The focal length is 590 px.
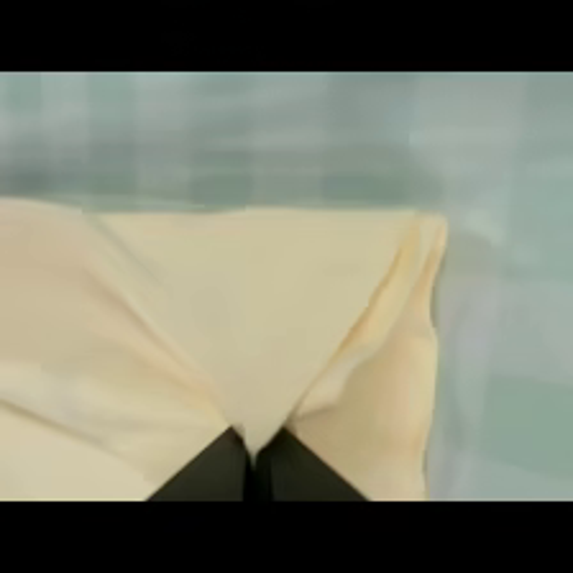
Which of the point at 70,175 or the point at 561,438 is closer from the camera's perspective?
the point at 561,438

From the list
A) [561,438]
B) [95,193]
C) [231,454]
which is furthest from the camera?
[95,193]

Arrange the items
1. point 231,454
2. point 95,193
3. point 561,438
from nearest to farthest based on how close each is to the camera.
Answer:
point 231,454 → point 561,438 → point 95,193

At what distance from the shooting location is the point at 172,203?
32.3cm

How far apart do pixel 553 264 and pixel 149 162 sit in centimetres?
21.1

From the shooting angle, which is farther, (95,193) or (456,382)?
(95,193)

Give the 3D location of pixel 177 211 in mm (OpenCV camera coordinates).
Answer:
(-39, -59, 321)

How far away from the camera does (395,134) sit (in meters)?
0.243

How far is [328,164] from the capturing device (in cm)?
26.4

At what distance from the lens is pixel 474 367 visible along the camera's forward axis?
0.247 metres

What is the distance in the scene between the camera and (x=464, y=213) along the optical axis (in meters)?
0.235

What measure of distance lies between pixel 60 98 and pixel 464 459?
304 mm

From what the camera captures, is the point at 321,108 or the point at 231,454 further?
the point at 321,108

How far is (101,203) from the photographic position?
0.356 metres

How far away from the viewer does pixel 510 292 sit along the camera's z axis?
0.760 ft

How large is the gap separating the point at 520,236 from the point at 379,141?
2.72 inches

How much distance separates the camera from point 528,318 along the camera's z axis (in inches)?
9.06

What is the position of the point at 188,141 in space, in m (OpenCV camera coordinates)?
(-0.032, -0.093, 0.308)

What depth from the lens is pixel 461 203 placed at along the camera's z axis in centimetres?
23.5

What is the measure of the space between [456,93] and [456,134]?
0.015 meters

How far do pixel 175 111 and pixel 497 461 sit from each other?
0.759 ft

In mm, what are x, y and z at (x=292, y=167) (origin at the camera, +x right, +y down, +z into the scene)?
(21, -71, 275)

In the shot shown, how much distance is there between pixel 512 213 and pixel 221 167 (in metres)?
0.142
